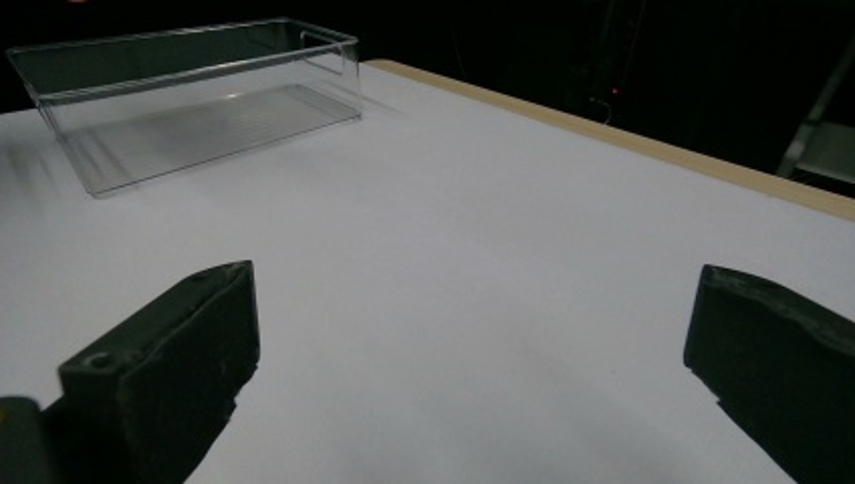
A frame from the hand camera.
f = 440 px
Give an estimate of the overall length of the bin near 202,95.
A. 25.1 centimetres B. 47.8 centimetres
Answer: A
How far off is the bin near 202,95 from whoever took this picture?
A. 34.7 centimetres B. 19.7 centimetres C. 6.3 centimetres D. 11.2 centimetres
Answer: A
